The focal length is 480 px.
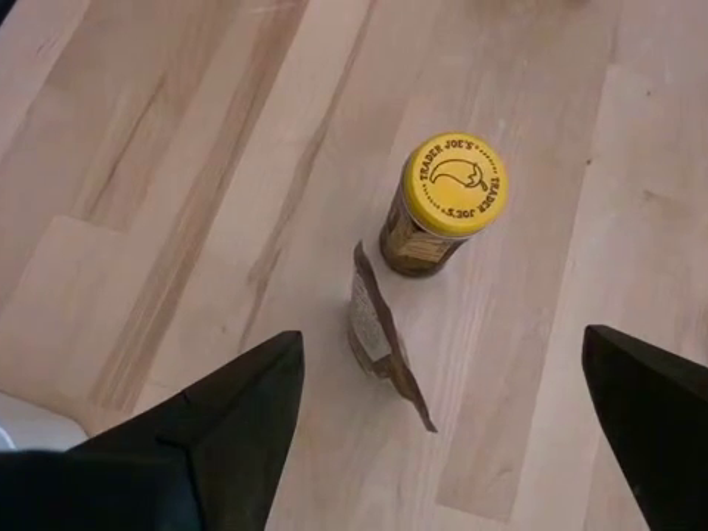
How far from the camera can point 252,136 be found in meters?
0.332

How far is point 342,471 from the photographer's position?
28.5 cm

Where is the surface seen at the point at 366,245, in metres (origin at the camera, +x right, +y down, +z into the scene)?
(0.009, -0.013, 0.318)

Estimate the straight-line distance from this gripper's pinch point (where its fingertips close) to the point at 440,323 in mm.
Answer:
205

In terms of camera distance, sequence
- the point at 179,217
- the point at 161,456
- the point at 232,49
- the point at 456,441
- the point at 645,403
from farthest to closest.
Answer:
1. the point at 232,49
2. the point at 179,217
3. the point at 456,441
4. the point at 645,403
5. the point at 161,456

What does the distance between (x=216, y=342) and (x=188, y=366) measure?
2.1cm

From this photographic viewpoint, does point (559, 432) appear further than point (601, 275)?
No

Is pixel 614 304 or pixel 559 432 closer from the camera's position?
pixel 559 432

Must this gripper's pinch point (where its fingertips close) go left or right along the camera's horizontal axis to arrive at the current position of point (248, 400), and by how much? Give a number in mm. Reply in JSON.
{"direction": "left", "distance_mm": 36}

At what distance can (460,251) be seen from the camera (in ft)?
1.052

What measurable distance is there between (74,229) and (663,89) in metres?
0.440

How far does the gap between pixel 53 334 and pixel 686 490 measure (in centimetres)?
32.2

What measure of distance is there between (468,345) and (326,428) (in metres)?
0.103

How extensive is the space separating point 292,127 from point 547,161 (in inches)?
7.30

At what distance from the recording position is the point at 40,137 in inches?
12.77

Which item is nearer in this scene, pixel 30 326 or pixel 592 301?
pixel 30 326

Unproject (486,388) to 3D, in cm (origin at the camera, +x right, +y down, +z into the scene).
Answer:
(8.5, 7.9, 30.0)

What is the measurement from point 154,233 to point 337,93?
157 mm

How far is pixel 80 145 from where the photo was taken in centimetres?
32.5

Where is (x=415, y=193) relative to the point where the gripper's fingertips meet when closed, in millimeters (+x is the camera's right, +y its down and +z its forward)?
(8, -51, 106)

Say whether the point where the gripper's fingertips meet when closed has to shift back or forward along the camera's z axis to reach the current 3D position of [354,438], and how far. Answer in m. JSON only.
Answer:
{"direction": "forward", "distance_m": 0.182}

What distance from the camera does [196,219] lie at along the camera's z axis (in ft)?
1.040

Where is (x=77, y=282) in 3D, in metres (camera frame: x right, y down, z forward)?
(-0.167, 0.010, 0.303)

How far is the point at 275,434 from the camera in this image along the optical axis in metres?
0.088

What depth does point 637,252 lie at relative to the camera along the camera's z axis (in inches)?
12.88

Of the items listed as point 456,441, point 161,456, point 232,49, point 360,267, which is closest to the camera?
point 161,456

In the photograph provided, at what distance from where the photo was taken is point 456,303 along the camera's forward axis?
312 mm
